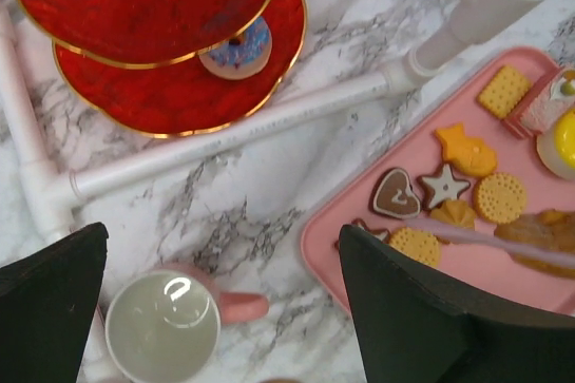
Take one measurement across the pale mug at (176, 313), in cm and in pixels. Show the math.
Actual size ≈ 7.7 cm
Opposite edges: (142, 274), (212, 355)
Apparent size = √((212 - 142)² + (355 - 274)²) = 107 px
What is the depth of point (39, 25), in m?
0.265
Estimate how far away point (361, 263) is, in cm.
12.3
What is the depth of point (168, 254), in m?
0.396
